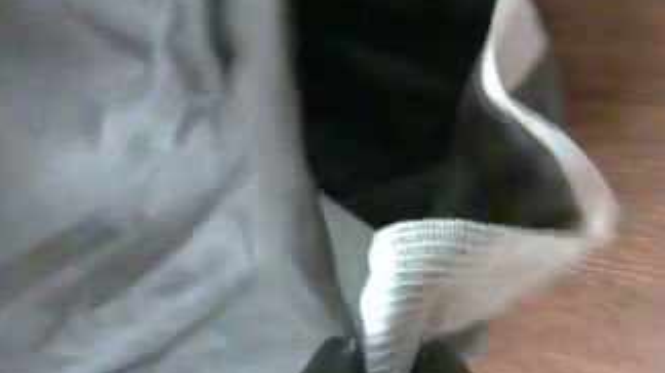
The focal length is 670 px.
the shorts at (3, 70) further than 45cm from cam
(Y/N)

N.

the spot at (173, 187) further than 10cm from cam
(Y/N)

Y.

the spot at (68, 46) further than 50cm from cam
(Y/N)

N.

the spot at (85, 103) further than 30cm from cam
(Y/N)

N.

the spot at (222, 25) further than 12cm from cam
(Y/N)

Y.

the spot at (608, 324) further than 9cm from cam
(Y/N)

Y.

